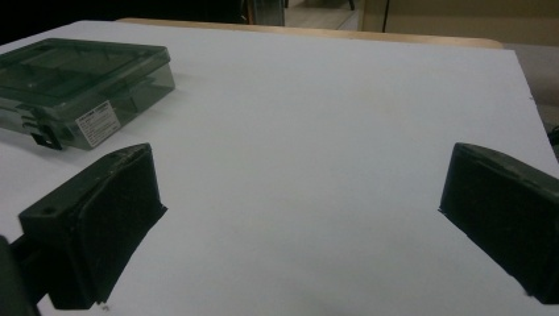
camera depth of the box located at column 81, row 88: 25 centimetres
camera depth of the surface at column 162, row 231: 18 centimetres
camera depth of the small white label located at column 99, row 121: 26 centimetres
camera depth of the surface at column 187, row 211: 19 centimetres
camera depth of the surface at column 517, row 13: 118 centimetres
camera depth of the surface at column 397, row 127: 25 centimetres
